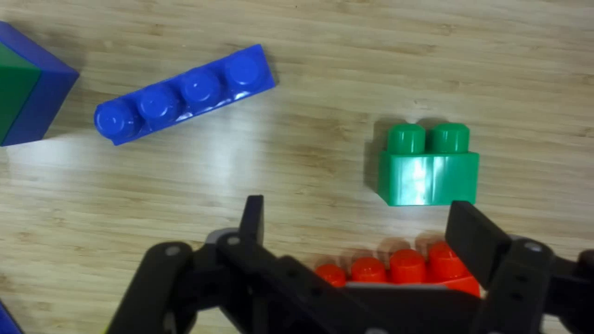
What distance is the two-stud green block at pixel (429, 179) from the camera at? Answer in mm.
252 millimetres
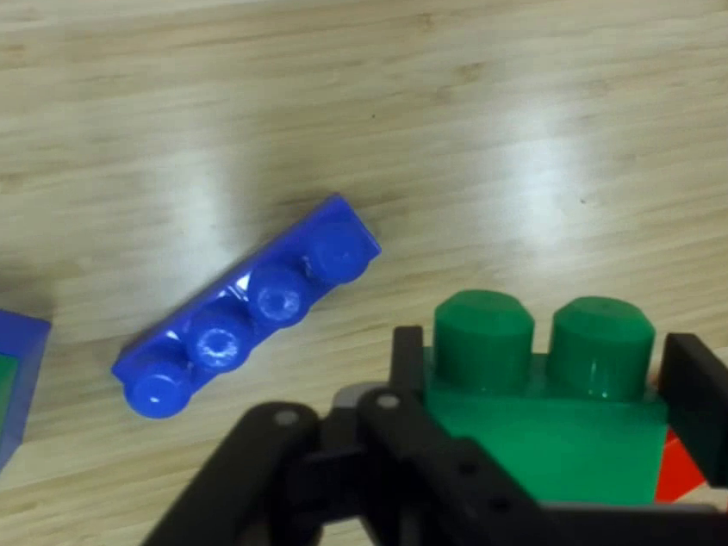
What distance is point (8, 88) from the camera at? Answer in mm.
275 millimetres
